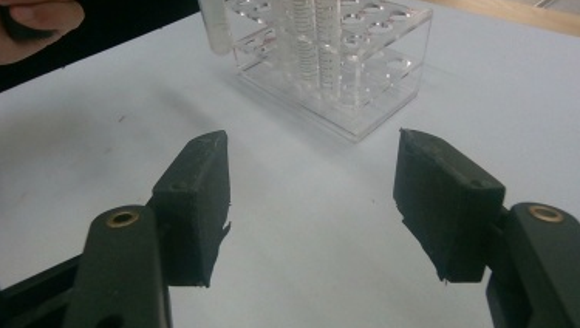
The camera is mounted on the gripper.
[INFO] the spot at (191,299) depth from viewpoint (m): 0.184
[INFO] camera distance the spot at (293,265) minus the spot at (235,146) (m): -0.073
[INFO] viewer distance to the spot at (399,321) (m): 0.166
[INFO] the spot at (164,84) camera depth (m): 0.338
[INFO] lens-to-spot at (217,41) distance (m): 0.229
